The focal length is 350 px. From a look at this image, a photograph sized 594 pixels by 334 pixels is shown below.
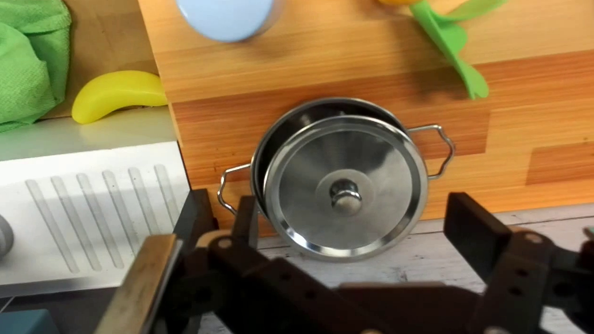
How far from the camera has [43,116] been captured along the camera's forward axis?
0.31 metres

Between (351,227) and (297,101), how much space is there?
86 millimetres

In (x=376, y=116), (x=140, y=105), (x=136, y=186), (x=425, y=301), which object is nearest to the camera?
(x=425, y=301)

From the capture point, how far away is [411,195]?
207 mm

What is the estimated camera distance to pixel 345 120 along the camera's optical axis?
0.603ft

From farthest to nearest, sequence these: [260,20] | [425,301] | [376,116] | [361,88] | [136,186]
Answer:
[136,186] > [361,88] > [376,116] > [260,20] > [425,301]

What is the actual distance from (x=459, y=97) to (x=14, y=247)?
1.105 ft

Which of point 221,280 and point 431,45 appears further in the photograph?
point 431,45

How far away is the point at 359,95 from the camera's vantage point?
0.718 ft

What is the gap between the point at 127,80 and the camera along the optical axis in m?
0.29

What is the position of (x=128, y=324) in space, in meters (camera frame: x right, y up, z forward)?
(-0.037, -0.035, 0.076)

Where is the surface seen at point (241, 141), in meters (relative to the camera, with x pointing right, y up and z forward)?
(-0.037, 0.017, 0.231)

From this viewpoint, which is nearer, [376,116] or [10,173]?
[376,116]

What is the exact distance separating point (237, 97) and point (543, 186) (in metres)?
0.22

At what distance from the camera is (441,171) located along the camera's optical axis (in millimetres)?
239

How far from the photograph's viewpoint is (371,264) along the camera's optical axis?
226mm

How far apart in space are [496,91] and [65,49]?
1.056 feet

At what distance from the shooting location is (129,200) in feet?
0.81

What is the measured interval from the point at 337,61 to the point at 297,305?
16.4 cm

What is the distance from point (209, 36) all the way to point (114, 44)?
0.20 m

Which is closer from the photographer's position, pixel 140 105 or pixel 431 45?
pixel 431 45

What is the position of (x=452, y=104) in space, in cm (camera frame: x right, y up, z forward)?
(9.9, 4.0, 22.3)

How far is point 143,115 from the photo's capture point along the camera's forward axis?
0.29 meters
